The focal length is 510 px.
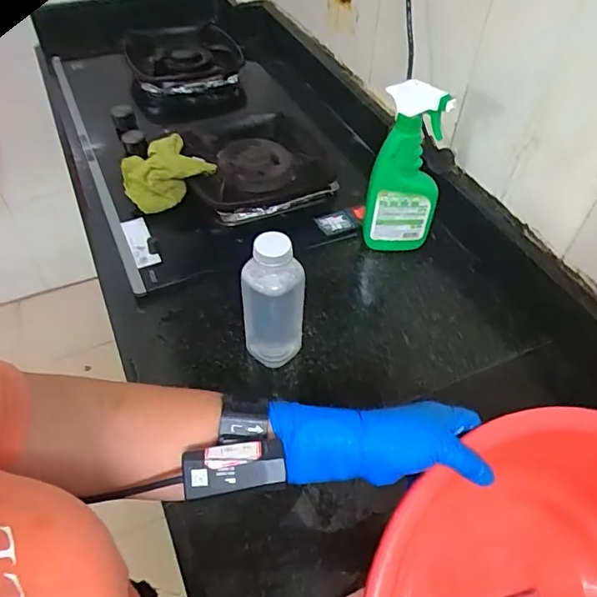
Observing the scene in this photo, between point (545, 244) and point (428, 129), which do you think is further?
point (428, 129)

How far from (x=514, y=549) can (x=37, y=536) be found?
0.463m

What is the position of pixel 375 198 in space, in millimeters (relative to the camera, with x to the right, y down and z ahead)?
(111, -143, 732)

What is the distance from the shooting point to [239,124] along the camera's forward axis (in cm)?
91.9

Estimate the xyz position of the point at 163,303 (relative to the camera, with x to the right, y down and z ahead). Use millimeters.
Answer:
(-193, 8, 724)

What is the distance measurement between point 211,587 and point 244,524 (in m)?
0.062

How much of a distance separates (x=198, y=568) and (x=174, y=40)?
1095mm

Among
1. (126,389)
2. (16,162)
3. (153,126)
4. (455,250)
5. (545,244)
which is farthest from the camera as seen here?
(16,162)

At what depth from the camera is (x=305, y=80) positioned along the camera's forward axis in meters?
1.022

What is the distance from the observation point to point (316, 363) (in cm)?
65.0

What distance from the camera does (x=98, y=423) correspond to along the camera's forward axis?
35.1cm

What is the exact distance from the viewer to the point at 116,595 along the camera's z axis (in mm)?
264

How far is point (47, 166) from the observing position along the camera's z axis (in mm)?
1333

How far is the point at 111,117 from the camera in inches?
39.67

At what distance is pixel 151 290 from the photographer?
700 millimetres

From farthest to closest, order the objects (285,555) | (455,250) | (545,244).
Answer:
(455,250)
(545,244)
(285,555)

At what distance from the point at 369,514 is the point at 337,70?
0.834 metres

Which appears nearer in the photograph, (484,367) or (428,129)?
(484,367)

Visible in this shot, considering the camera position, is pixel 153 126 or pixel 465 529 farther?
pixel 153 126

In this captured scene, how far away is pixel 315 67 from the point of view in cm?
102.2

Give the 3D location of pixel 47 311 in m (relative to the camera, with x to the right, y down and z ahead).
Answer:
(-0.797, 0.041, 1.617)

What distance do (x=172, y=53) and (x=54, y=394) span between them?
40.48 inches

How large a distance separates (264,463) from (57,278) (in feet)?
4.637
